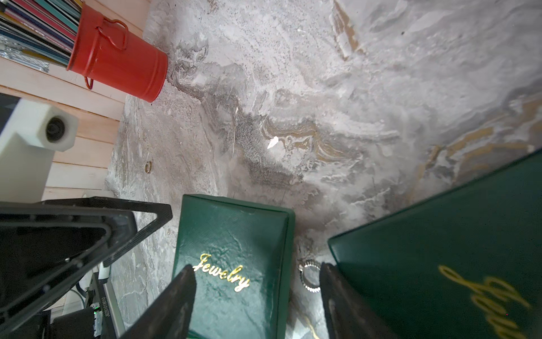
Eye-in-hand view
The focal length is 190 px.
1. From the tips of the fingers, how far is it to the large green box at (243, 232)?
Around 3.0 centimeters.
